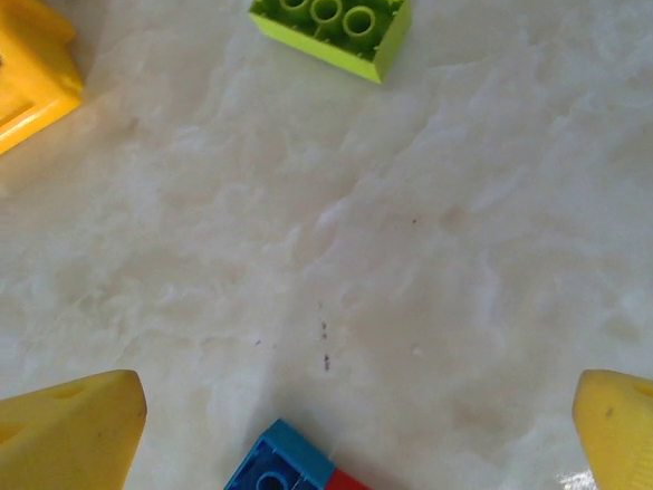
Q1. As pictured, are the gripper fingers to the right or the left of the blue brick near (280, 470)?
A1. right

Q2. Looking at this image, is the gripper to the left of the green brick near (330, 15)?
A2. No

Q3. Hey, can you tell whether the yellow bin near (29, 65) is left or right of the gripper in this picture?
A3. left

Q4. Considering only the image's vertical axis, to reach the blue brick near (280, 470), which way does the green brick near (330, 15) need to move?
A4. down

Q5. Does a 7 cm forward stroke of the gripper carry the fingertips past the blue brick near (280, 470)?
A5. Yes

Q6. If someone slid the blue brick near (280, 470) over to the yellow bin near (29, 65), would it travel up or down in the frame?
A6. up

